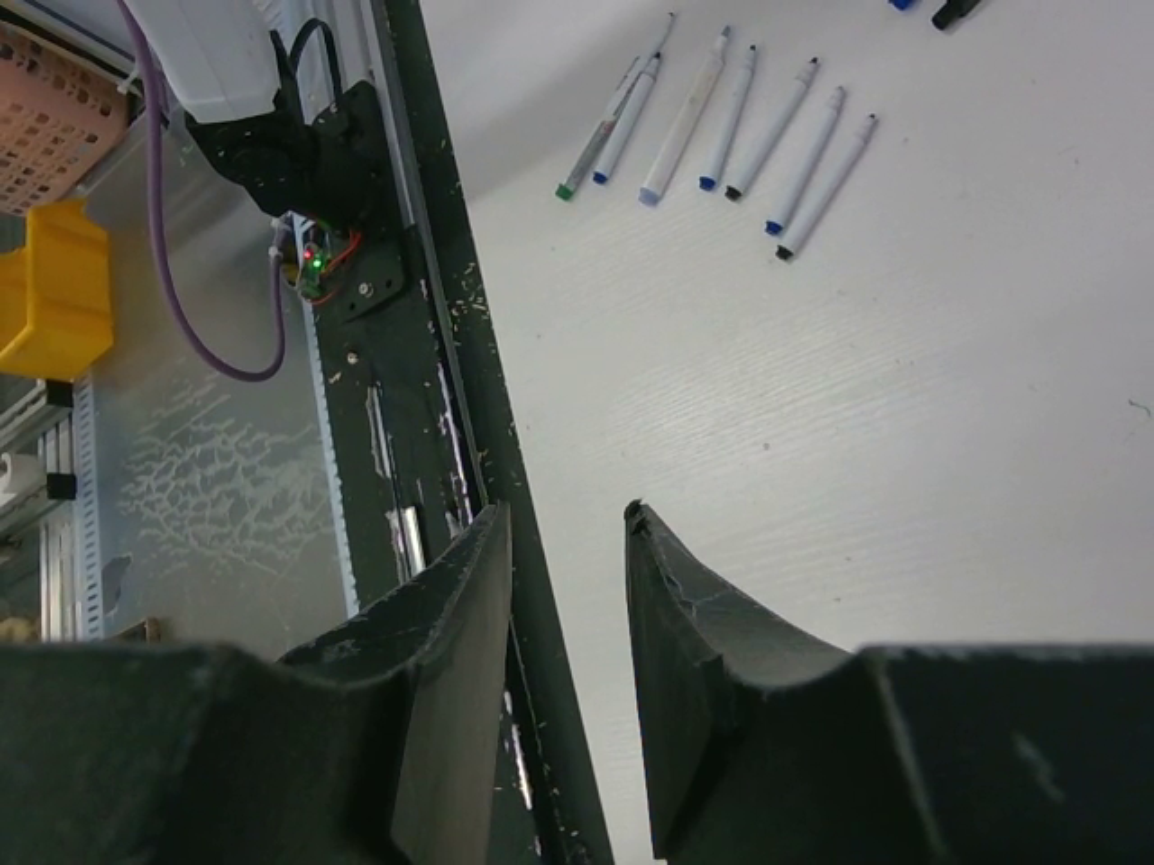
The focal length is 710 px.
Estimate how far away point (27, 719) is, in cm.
3.3
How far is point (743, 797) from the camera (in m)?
0.058
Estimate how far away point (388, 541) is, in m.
0.497
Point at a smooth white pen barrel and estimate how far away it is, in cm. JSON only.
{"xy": [743, 181], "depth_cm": 39.2}
